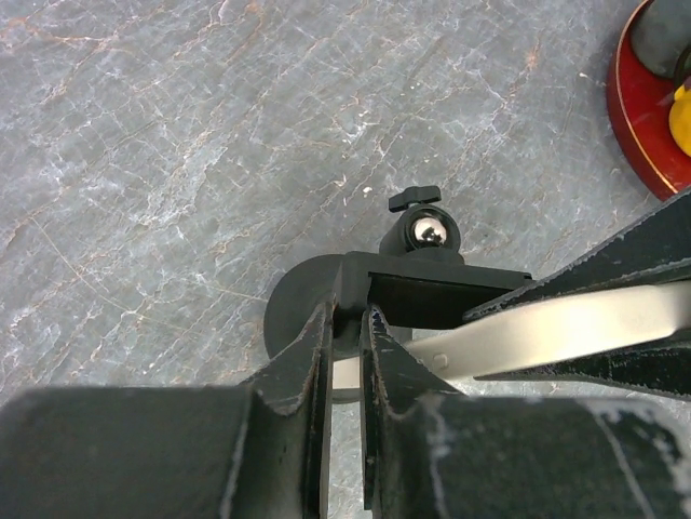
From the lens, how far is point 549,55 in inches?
17.24

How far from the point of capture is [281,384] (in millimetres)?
81

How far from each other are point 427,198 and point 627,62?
0.404 m

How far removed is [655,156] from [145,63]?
49.9 cm

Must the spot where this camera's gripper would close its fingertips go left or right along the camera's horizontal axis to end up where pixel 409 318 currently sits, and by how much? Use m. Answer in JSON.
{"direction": "right", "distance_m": 0.023}

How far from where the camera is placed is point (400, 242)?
0.564ft

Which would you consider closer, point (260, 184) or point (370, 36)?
point (260, 184)

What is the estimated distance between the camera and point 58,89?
1.205 feet

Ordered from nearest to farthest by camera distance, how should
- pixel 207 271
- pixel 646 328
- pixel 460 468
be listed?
pixel 460 468 → pixel 646 328 → pixel 207 271

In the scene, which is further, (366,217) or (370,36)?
(370,36)

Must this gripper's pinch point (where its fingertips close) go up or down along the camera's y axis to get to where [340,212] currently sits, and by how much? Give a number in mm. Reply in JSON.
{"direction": "up", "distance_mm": 61}

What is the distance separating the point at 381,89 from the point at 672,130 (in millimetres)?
296

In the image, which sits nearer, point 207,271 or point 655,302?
point 655,302

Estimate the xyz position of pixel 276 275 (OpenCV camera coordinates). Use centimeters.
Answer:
(-6.2, 1.2, 35.4)

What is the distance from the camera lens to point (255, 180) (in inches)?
14.57

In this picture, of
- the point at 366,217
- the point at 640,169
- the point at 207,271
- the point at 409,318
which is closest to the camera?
the point at 409,318

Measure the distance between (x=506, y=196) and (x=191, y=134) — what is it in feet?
0.958

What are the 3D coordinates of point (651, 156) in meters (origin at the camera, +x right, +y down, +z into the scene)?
(0.299, -0.104, 0.417)

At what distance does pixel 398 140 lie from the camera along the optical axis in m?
0.395

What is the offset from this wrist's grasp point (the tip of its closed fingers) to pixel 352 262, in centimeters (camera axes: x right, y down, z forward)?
(0.2, -1.8, -1.3)

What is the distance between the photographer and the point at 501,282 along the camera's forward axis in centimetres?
14.6

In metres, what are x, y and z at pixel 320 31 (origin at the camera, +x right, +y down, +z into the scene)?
(-0.031, -0.224, 0.411)

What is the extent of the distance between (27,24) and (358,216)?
34.4 centimetres

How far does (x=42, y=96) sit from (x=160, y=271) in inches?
7.49

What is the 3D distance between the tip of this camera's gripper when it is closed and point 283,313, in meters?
0.202

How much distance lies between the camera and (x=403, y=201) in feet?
0.620

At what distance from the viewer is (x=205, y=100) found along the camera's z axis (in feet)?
1.251
